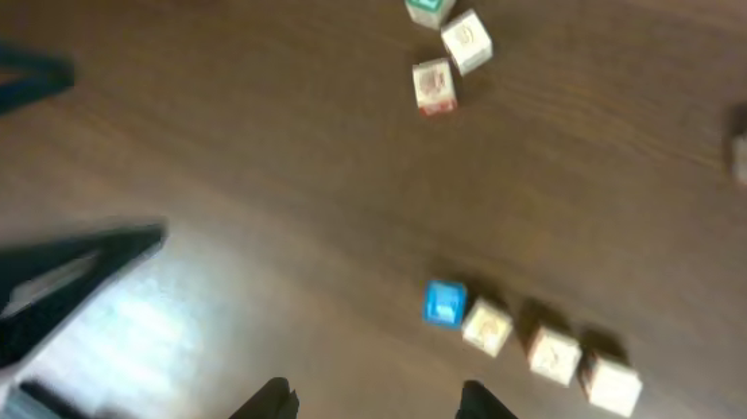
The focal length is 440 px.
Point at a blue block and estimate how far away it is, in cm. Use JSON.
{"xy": [446, 303], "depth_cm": 34.5}
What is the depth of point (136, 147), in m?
0.480
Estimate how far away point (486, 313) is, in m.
0.348
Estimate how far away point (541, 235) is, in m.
0.367
